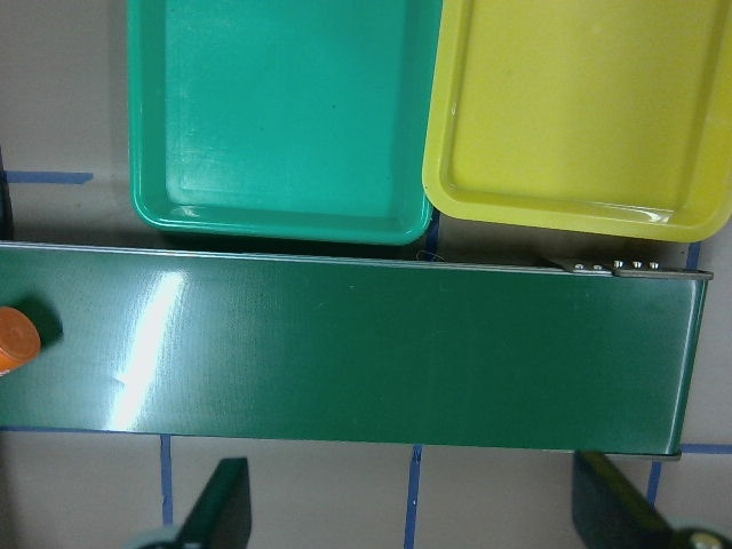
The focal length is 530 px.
In this picture, how far from the camera is point (x=665, y=203)? A rough figure will do. Tell me briefly. Answer: About 47 centimeters from the camera.
How far is point (x=89, y=436) from me, looking through this camera? A rough figure will do. Tell me briefly. Answer: 51 centimeters or so.
Camera distance of point (x=193, y=141)? A rough figure will do. Tell me briefly. Answer: 45 centimeters.
